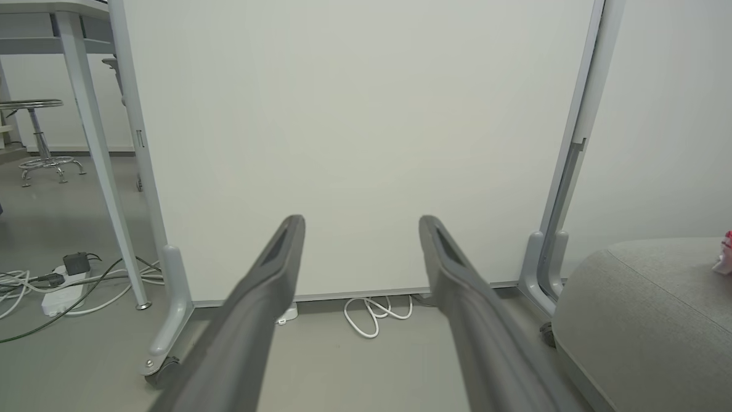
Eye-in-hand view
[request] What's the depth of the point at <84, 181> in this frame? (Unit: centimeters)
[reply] about 198.0 centimeters
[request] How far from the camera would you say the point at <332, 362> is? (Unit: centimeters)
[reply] about 70.5 centimeters
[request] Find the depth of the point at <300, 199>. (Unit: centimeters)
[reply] about 71.3 centimeters
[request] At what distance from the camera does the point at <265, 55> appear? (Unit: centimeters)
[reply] about 59.4 centimeters
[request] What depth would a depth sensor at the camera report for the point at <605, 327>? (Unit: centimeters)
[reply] about 50.5 centimeters
